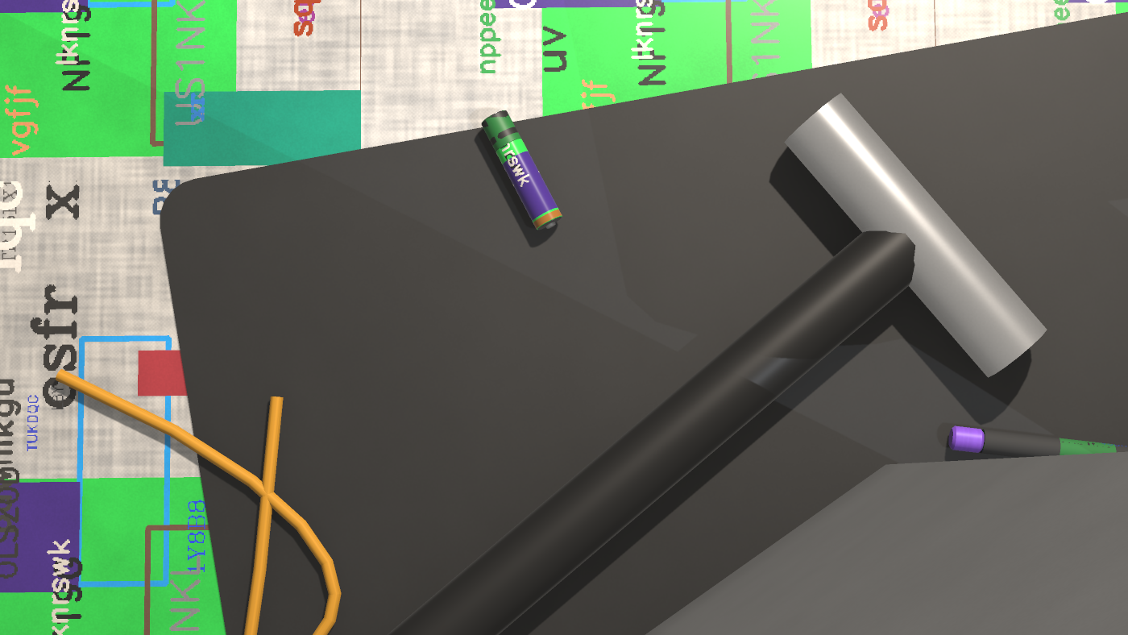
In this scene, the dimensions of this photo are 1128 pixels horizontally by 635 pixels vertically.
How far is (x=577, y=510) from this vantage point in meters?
0.608

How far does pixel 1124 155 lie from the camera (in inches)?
25.41

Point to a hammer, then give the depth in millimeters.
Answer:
(755, 370), 613 millimeters

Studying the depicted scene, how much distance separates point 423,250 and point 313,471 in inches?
3.49

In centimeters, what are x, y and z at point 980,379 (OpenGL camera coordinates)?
(15.0, -2.2, -63.8)

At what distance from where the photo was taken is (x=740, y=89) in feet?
2.125

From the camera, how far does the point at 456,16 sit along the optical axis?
65.1cm

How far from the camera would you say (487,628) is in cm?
60.8

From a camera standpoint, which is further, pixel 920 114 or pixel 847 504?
pixel 920 114

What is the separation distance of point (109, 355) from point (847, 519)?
0.887ft

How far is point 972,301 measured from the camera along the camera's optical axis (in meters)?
0.614

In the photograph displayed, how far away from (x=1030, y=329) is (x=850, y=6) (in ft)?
0.448

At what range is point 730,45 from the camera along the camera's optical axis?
0.650m

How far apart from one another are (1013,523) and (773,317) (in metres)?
0.253

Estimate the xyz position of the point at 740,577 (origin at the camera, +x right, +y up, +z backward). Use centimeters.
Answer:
(6.0, -8.8, -60.2)

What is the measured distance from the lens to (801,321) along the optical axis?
61.4cm
